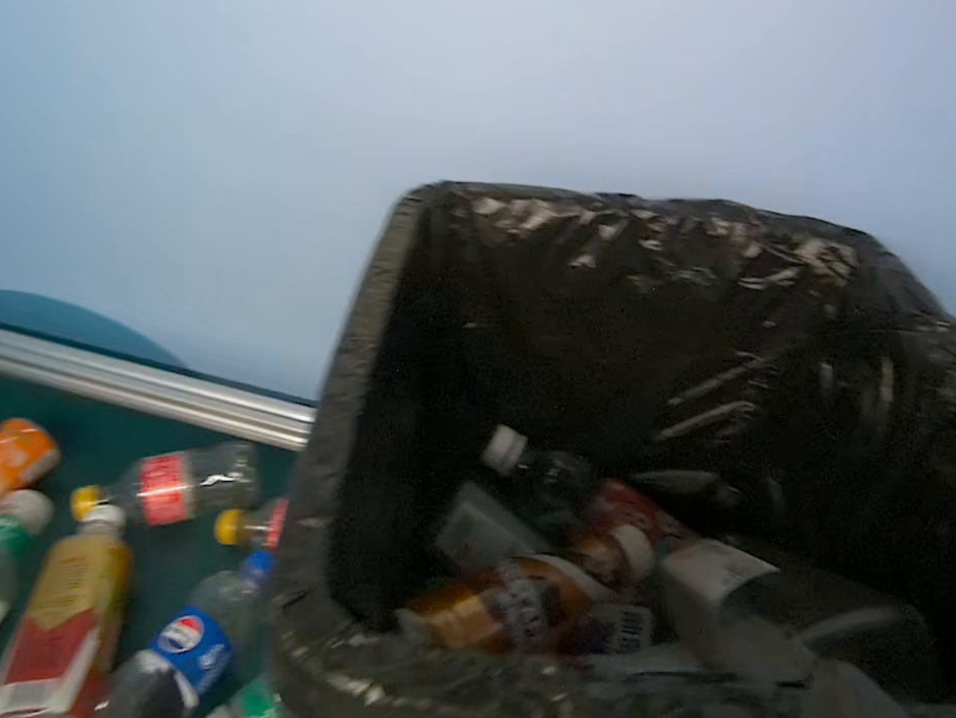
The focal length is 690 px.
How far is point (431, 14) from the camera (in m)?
0.455
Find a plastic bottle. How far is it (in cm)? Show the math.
Location: (174, 486)
Edges: (73, 507), (257, 471)
Size in the image = sqrt((257 - 73)^2 + (507 - 471)^2) = 187 px
Physical size: about 16.3 cm
Depth = focal length * physical size / size in the image = 690 * 16.3 / 187 = 60.1 cm
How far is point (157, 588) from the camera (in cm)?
61.8
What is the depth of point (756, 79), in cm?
42.9
